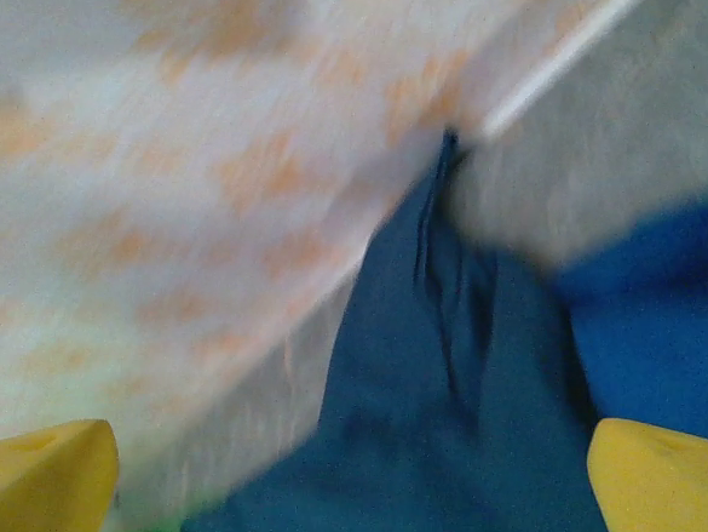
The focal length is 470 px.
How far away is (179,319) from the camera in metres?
0.351

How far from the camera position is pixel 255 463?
0.438m

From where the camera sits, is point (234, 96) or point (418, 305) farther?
point (418, 305)

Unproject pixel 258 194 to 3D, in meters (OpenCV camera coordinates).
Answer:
(-0.053, -0.039, 0.261)

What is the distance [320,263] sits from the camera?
35.1 centimetres

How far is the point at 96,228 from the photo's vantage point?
233 mm

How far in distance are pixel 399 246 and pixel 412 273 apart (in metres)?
0.020

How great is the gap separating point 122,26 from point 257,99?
60mm

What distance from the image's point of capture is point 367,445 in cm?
31.6

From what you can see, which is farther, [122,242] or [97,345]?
[97,345]

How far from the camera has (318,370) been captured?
0.370 m

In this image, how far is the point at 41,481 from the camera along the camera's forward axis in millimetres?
73

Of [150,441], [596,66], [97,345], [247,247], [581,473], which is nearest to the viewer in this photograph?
[581,473]

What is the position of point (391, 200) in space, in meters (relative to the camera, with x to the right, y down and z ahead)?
(0.024, -0.043, 0.310)

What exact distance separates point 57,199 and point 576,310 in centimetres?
23.0

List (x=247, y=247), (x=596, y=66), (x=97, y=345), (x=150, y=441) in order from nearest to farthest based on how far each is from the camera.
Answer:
(x=596, y=66)
(x=247, y=247)
(x=97, y=345)
(x=150, y=441)

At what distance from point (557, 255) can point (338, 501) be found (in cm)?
22.3

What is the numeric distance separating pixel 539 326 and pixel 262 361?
28.4 cm

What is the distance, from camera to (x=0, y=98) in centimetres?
16.0

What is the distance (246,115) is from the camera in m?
0.209

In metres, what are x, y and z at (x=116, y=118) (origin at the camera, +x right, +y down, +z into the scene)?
(-0.094, -0.058, 0.185)

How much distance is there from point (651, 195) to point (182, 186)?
0.215m

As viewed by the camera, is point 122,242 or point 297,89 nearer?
point 297,89
